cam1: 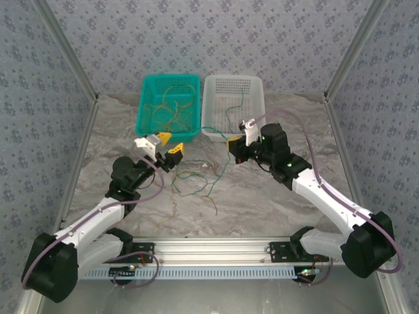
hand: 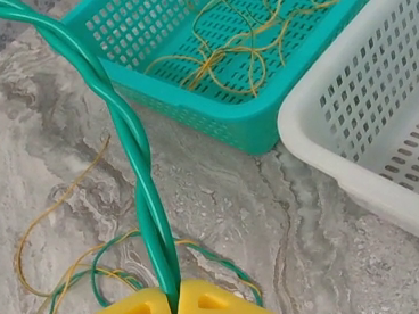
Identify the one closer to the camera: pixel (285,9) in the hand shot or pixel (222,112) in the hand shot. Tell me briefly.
Looks like pixel (222,112) in the hand shot.
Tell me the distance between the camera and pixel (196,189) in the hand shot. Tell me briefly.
40.4 cm, roughly.
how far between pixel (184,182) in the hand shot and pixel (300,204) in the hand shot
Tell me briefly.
~10.6 cm
